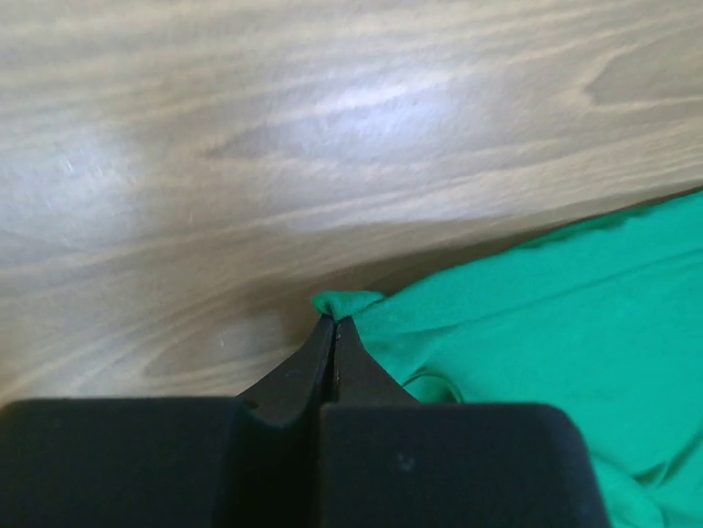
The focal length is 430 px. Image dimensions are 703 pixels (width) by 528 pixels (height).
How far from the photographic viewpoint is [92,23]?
0.136 metres

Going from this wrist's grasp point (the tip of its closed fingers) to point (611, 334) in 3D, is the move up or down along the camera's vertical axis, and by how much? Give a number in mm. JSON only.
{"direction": "down", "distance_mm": 25}

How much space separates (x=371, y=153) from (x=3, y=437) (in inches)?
6.57

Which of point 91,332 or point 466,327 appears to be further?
point 466,327

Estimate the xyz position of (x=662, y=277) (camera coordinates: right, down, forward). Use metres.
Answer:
(0.195, 0.005, 0.269)

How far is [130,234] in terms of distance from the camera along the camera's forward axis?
6.12 inches

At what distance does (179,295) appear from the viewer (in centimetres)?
16.7

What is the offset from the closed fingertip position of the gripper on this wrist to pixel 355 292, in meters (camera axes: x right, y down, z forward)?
(0.006, -0.007, 0.040)

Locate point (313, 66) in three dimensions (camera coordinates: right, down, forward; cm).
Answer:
(-1.6, -7.9, 16.5)

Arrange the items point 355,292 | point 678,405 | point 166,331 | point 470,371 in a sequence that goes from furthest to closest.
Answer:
point 678,405 → point 470,371 → point 355,292 → point 166,331

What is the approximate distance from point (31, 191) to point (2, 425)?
0.139m

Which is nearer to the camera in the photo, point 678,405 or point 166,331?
point 166,331

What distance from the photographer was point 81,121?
5.57 inches

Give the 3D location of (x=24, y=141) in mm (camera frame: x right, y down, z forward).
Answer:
(-106, -41, 137)

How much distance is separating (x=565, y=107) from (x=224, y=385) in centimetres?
21.2

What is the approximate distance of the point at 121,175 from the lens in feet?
0.491

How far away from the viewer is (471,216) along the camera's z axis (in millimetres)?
211

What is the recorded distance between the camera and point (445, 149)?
19.6 centimetres

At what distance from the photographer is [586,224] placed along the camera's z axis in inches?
9.41

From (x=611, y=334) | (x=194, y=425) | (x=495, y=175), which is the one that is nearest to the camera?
(x=194, y=425)

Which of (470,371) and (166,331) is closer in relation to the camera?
(166,331)

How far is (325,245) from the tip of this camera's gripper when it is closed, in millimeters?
46

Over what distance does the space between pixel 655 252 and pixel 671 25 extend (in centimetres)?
12.5

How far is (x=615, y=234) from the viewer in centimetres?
24.1

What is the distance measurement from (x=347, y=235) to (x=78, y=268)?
103mm

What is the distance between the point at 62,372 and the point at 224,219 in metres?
0.082

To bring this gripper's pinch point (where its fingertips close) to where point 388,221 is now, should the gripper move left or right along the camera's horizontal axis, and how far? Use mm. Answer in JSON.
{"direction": "right", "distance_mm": 21}
